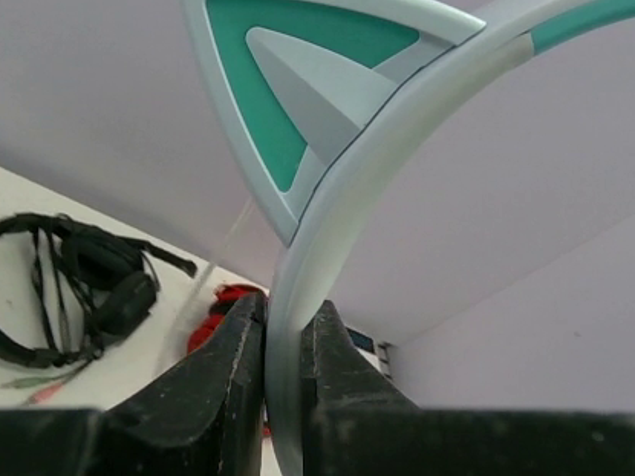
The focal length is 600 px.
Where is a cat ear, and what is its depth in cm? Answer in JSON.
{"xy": [303, 51], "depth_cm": 10.7}
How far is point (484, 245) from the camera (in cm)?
89.1
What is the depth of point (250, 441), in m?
0.09
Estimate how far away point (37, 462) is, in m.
0.03
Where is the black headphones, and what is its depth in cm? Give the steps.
Pixel: (103, 265)
Opposite edges: (47, 368), (92, 225)
Size in pixels = √((92 - 47)² + (368 - 225)²) = 150 px
Real size ≈ 15.7 cm
Distance = focal length × real size / size in pixels = 600 × 15.7 / 150 = 62.8 cm
